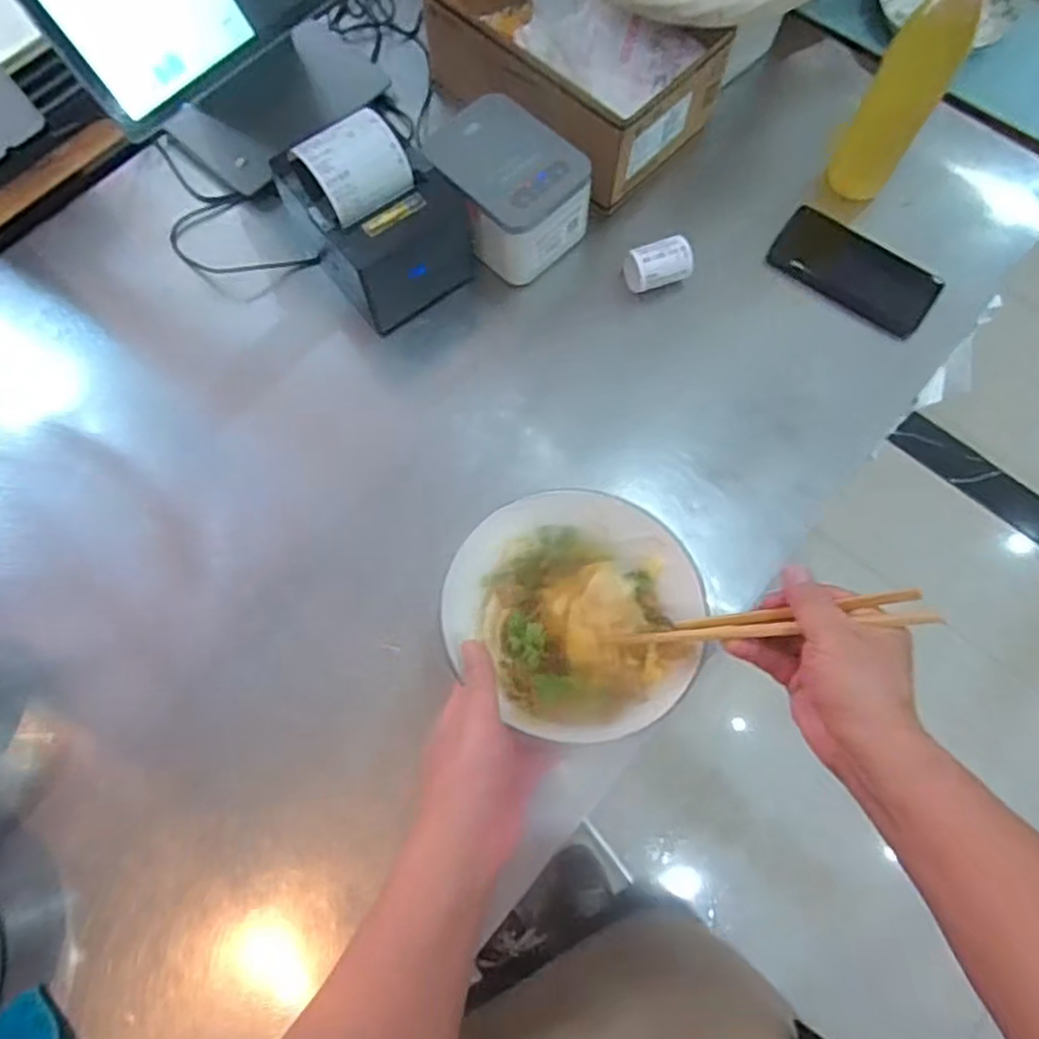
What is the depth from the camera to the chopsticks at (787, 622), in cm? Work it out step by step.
Edge pixels: (619, 641), (938, 615)
Actual size across the view: about 21.7 cm
Apparent size = sqrt((938 - 619)^2 + (641 - 615)^2) = 320 px
Focal length: about 700 px
Distance = focal length * actual size / apparent size = 700 * 21.7 / 320 = 47.5 cm
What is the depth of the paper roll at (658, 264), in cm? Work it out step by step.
Edge pixels: (623, 276), (693, 254)
Actual size across the view: about 7.3 cm
Apparent size = sqrt((693 - 623)^2 + (276 - 254)^2) = 73 px
Distance = focal length * actual size / apparent size = 700 * 7.3 / 73 = 70.0 cm
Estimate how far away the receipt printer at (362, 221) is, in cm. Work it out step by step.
Edge pixels: (325, 129), (439, 301)
Actual size across the view: about 19.7 cm
Apparent size = sqrt((439 - 325)^2 + (301 - 129)^2) = 206 px
Distance = focal length * actual size / apparent size = 700 * 19.7 / 206 = 66.9 cm
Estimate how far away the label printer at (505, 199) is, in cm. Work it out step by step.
Edge pixels: (449, 116), (567, 252)
Actual size across the view: about 18.0 cm
Apparent size = sqrt((567 - 449)^2 + (252 - 116)^2) = 180 px
Distance = focal length * actual size / apparent size = 700 * 18.0 / 180 = 70.0 cm
